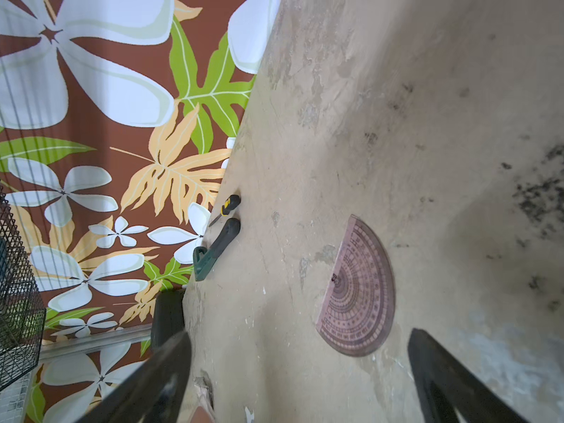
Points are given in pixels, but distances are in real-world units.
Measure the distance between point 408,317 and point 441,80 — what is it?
128 millimetres

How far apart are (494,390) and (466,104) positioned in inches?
5.00

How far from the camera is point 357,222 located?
17.1cm

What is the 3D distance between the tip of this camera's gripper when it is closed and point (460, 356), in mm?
86

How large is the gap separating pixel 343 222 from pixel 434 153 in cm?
7.7

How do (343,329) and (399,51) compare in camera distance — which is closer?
(399,51)

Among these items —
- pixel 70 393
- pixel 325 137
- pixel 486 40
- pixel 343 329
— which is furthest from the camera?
pixel 70 393

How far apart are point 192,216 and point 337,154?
0.446 m

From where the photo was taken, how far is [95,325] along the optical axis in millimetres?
747

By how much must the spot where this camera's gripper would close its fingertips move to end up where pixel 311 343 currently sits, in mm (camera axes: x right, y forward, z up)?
(20, 117, -60)

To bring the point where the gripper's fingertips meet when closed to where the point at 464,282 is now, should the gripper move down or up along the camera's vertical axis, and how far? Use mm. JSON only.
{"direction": "up", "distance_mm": 17}

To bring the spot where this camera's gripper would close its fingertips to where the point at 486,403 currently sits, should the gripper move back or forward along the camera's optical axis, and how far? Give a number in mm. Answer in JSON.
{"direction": "back", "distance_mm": 35}

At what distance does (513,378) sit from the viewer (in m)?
0.096

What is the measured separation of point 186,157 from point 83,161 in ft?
0.482

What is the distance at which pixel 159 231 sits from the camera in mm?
558

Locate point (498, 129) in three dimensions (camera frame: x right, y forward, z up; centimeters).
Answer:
(10.0, 10.3, 3.5)

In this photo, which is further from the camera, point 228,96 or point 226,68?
point 228,96

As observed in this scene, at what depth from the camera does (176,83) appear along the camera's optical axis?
1.160 feet

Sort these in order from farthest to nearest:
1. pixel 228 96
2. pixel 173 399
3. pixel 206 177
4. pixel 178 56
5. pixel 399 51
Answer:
pixel 206 177 > pixel 228 96 > pixel 178 56 > pixel 399 51 > pixel 173 399

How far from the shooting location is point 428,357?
0.079 metres

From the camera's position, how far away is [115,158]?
0.404m

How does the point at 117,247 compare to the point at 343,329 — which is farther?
the point at 117,247

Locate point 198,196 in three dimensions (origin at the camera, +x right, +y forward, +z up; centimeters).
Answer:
(-17.5, 51.9, 3.1)

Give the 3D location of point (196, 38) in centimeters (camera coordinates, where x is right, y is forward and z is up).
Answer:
(-11.2, 32.2, 21.4)

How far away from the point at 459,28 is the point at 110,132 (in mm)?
433

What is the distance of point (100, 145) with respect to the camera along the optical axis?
1.254ft

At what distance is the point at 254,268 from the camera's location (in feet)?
1.032
